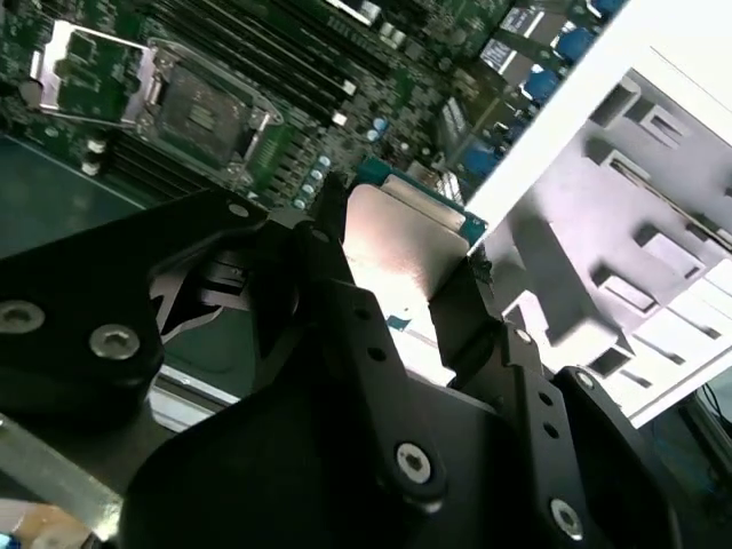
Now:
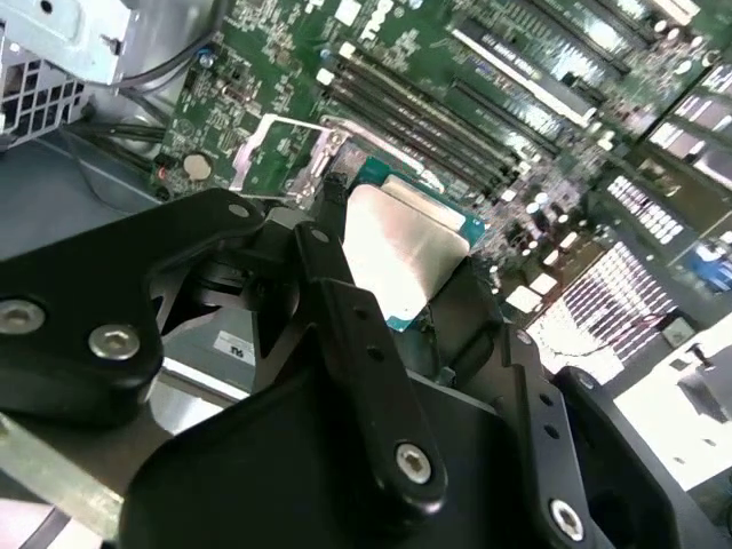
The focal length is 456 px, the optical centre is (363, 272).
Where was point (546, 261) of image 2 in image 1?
hidden
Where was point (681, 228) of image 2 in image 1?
[466, 128]
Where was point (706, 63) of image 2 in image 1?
out of view
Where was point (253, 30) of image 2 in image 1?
out of view
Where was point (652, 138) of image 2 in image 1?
[486, 59]
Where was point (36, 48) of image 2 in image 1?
out of view
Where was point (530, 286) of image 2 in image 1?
hidden
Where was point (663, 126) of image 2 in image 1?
[494, 44]
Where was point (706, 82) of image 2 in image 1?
out of view
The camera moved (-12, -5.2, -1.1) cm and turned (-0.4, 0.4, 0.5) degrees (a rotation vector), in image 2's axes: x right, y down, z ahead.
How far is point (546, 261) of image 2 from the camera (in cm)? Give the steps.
Same point in image 1: hidden, so can't triangulate
Estimated depth ≈ 34.7 cm
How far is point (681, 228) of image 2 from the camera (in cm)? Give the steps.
Same point in image 1: (466, 128)
Lens distortion: small
Corrected for the turn = (466, 128) rotated by (0.4, -0.4, -0.5) degrees = (462, 124)
Disparity in x = 462 - 681 = -219 px
Pixels from centre = 462 - 363 = 99 px
Depth = (focal length · move right - pixels from centre · move ahead) / disparity = (456 · (-12) - 99 · (-1.1)) / (-219) = (-5472 - (-108.9)) / (-219) = -5363.1 / (-219) = 24.5 cm
